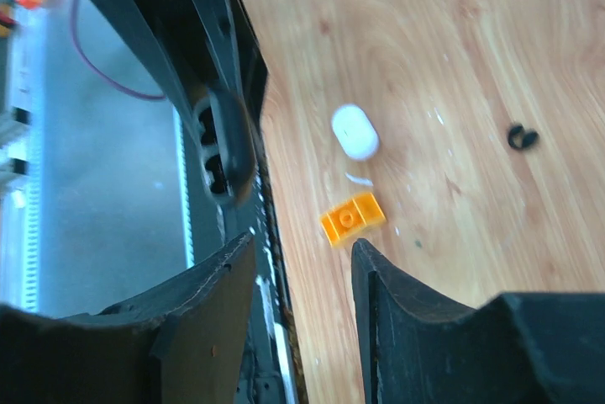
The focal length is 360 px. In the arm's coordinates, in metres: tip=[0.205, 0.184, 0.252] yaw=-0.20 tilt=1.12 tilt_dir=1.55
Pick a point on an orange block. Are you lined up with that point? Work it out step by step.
Orange block: pixel (355, 215)
Spot straight below the gripper: (398, 263)
Gap right in the image ~ -0.035 m
Gap up in the image ~ 0.048 m
Image right, in the arm's axes = (cos(yaw), sin(yaw)) = (cos(-0.20), sin(-0.20)) = (0.980, -0.199)
Image up, in the arm's axes = (-sin(yaw), cos(yaw)) = (0.199, 0.980)
Move = gap right * image right + gap up * image up = -0.035 * (0.980, -0.199) + 0.048 * (0.199, 0.980) = (-0.025, 0.054) m
Goal = tip + move = (0.205, 0.184) + (-0.025, 0.054) = (0.180, 0.238) m
Length of the move = sqrt((-0.025)**2 + 0.054**2) = 0.060 m
Lined up (within 0.02 m)? 0.060 >= 0.02, so no
